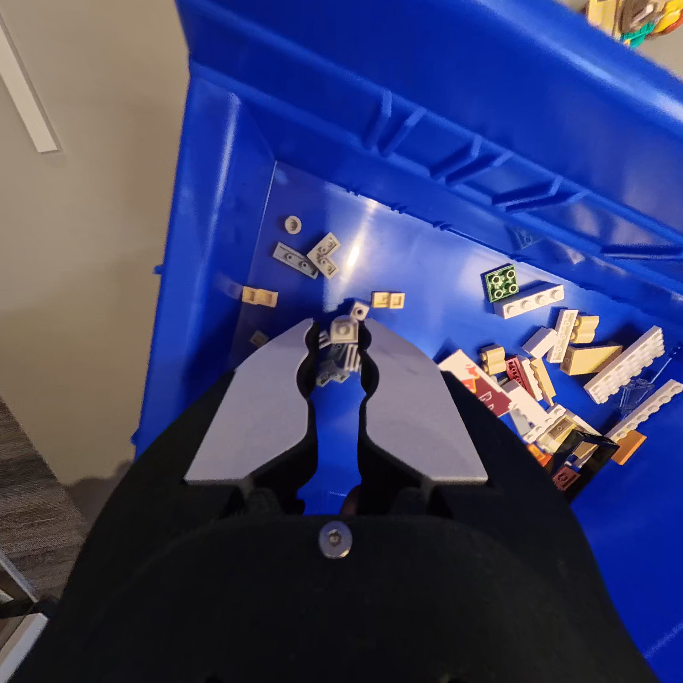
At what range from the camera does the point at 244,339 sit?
0.517 feet

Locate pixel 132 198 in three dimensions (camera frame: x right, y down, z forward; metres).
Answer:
(-0.096, -0.066, 0.132)

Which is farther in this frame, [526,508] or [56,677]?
[526,508]

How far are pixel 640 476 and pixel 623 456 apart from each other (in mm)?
13

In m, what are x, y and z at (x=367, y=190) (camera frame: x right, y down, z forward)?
(0.012, -0.067, 0.127)

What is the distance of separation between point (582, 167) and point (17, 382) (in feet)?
0.849

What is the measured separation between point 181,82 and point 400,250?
11.7cm

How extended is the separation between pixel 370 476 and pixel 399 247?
112mm

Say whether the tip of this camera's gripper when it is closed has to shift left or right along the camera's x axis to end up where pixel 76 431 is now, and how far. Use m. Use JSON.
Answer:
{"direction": "left", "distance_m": 0.158}

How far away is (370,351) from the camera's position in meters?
0.104

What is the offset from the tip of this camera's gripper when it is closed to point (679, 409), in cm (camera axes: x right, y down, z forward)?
(20.4, 5.0, 2.8)

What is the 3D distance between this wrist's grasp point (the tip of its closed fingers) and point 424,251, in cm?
5.8

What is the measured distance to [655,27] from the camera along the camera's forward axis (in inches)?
4.56

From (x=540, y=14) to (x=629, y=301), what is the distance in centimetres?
17.8

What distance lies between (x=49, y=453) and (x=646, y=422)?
0.375 m

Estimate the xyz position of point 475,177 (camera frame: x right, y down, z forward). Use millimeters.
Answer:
(39, -47, 83)

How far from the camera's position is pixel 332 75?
6.2cm

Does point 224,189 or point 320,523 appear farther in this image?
point 224,189

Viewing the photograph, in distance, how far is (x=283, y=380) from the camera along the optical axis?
9.1cm

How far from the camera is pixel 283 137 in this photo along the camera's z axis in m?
0.102

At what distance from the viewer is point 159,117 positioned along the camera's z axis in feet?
0.402

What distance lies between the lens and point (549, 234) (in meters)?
0.103

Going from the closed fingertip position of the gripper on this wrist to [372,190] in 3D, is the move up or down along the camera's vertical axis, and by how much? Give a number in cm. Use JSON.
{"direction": "up", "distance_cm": 5.7}

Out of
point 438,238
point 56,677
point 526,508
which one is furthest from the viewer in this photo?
point 438,238

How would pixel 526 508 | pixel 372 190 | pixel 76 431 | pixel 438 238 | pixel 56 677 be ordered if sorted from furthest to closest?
pixel 76 431 > pixel 438 238 > pixel 372 190 > pixel 526 508 > pixel 56 677

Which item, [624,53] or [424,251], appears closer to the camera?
[624,53]

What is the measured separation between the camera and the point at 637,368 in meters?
0.173
